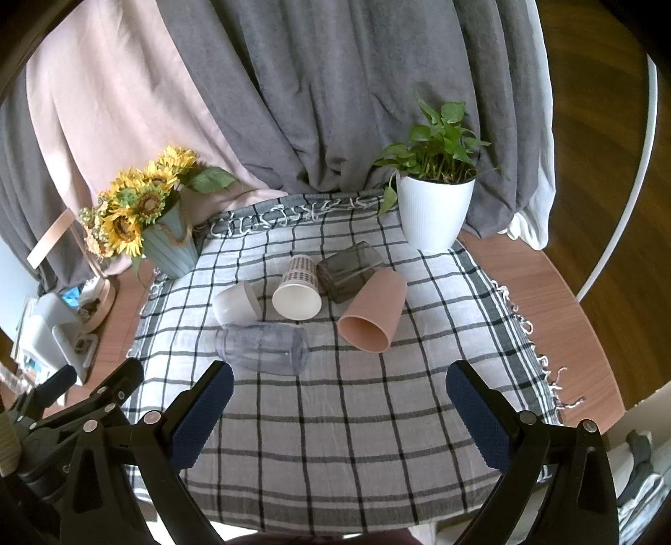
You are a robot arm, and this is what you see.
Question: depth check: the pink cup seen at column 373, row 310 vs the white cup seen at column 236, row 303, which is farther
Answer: It's the white cup.

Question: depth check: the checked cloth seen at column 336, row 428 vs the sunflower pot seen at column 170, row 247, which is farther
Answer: It's the sunflower pot.

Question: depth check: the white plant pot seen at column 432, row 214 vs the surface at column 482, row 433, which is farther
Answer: It's the white plant pot seen at column 432, row 214.

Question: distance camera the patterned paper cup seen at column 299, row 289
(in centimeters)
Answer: Depth: 36.5 centimeters.

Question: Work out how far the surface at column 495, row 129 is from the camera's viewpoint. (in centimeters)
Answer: It's roughly 32.6 centimeters from the lens.

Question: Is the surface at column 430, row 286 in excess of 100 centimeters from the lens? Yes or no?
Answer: no

